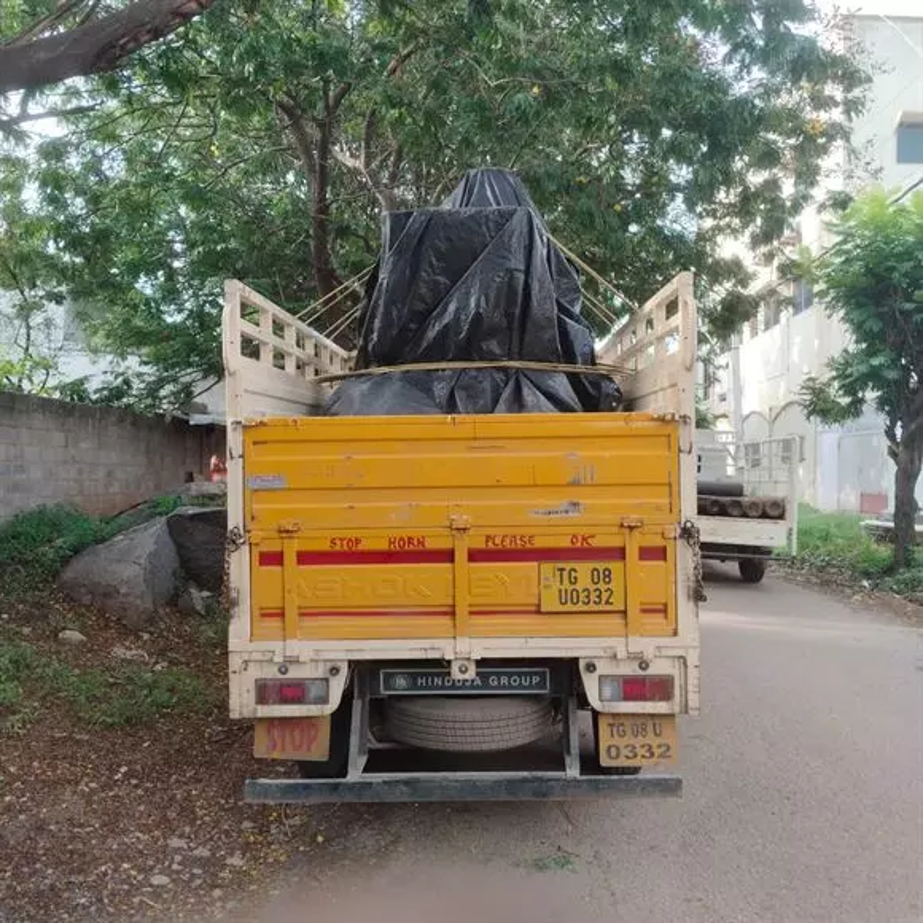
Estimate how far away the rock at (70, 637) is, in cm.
657.8
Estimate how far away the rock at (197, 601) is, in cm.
793.8
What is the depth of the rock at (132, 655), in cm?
663.3
